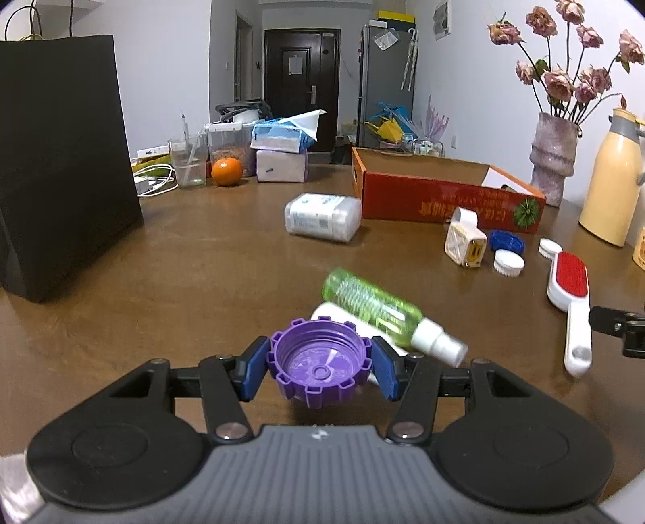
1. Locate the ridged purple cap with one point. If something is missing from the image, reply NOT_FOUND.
(321,365)
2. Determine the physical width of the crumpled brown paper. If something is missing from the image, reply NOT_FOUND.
NOT_FOUND
